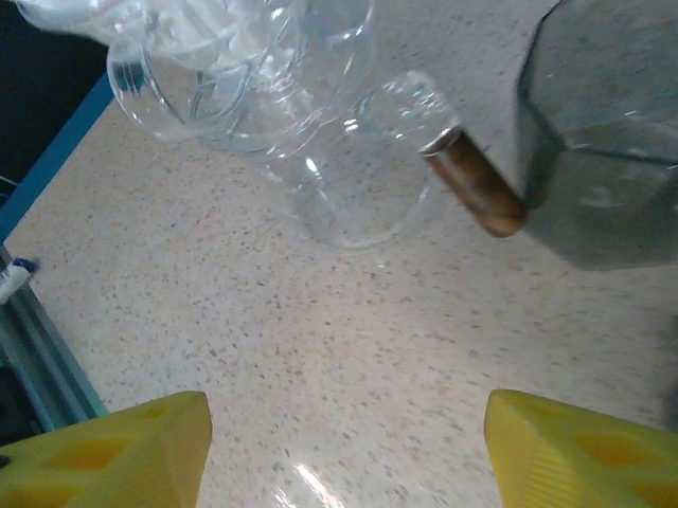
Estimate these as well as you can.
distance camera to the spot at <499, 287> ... 22.2 cm
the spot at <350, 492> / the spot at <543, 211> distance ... 17.2 cm
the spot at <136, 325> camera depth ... 32.0 cm
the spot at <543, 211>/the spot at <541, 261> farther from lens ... the spot at <541, 261>
